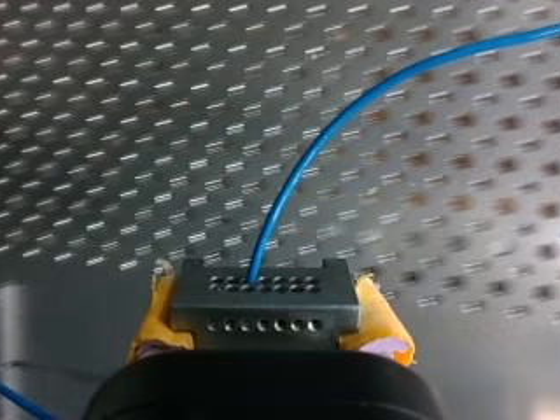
What's the z-distance of pixel (394, 221) from the camera? Reply in plain English. Depth: 0.265 m.
How far into the scene is the perforated worktop at pixel (58, 132), counting from the camera? Reply in plain English. Approximately 0.292 m.
From the viewpoint of this shot, is pixel (214, 156) under 0.1 m away? no
What is the distance between the camera and pixel (280, 160)? Reply in plain English. I'd say 0.273 m.
Let me know the depth of pixel (81, 193). Reply in plain English. I'd estimate 0.291 m.
Taking depth into account, what's the distance between the perforated worktop at pixel (58, 132) and pixel (214, 156)? Reply in plain English. Around 0.091 m, point to point.
In this photo, does pixel (109, 126) lie less than 0.4 m from the point the shot was taken from? yes
